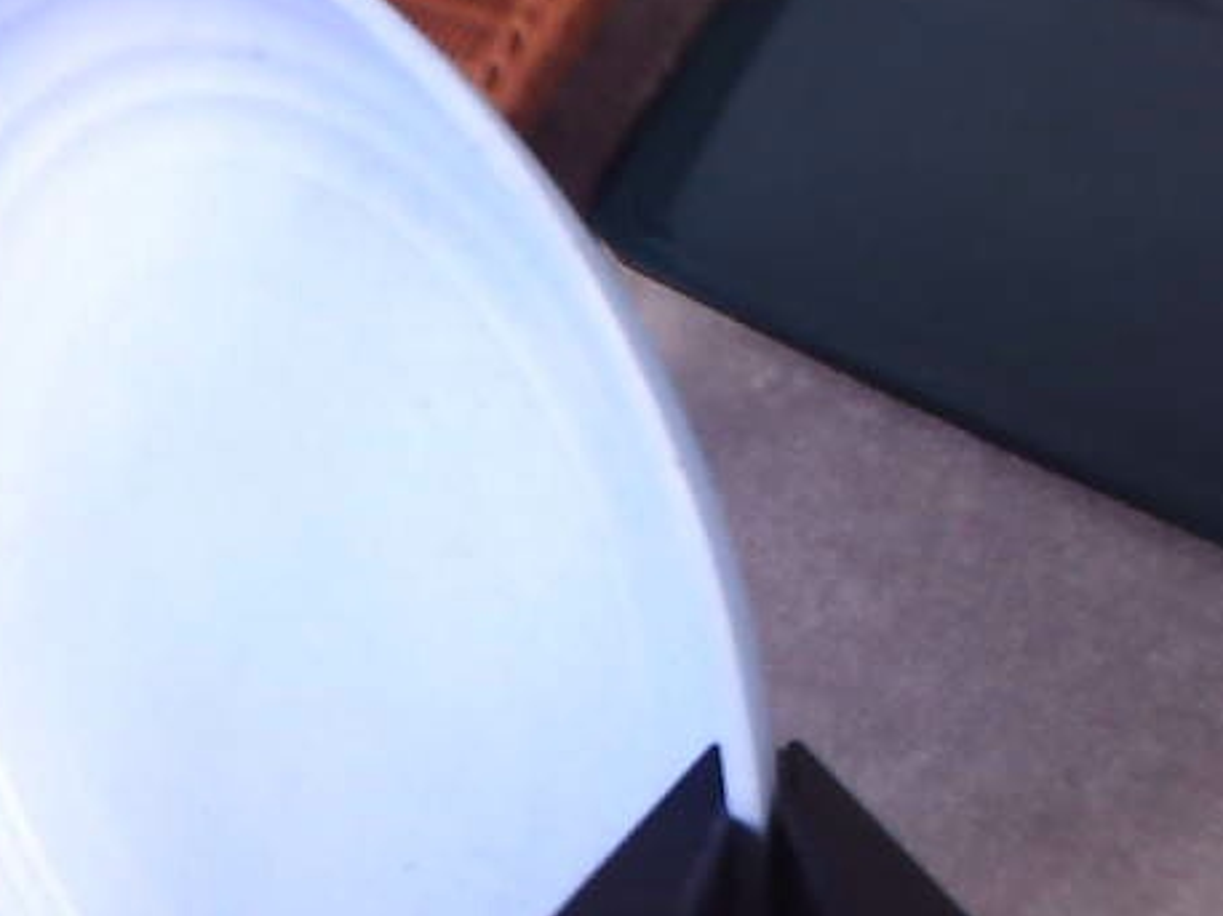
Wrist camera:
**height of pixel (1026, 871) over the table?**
about 0 centimeters

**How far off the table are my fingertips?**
about 19 centimeters

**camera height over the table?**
about 32 centimeters

